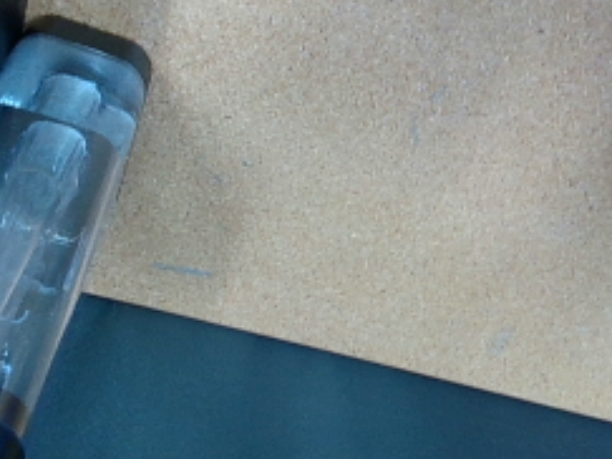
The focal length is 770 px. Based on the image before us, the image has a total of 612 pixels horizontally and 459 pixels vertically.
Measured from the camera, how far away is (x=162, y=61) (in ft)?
1.593

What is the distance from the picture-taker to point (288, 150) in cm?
52.5

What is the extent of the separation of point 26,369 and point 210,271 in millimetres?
312

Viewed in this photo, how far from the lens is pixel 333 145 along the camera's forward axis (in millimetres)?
523

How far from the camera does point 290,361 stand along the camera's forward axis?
0.618 meters

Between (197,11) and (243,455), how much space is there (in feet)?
0.973

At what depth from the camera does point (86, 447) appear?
500 millimetres

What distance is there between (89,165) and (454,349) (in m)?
0.372

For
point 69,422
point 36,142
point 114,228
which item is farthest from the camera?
point 114,228

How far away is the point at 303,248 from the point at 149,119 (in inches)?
5.85

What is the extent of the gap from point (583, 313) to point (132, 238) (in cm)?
36.0

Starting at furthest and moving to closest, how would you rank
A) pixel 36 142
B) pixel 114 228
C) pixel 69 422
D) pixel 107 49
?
pixel 114 228 → pixel 69 422 → pixel 107 49 → pixel 36 142

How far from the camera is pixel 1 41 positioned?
425 mm

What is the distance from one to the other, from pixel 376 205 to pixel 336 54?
120 mm

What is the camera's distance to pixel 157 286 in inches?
23.42

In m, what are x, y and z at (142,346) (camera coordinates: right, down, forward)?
(-0.122, 0.088, 0.578)

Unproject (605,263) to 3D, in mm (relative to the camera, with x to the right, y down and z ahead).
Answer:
(229, 26, 590)

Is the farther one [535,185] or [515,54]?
[535,185]

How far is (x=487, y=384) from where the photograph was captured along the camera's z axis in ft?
2.192

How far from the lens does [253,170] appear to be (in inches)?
21.02

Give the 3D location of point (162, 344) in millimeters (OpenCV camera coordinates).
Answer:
(-109, 87, 586)

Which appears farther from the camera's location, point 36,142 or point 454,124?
point 454,124

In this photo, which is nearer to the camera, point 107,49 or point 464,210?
point 107,49
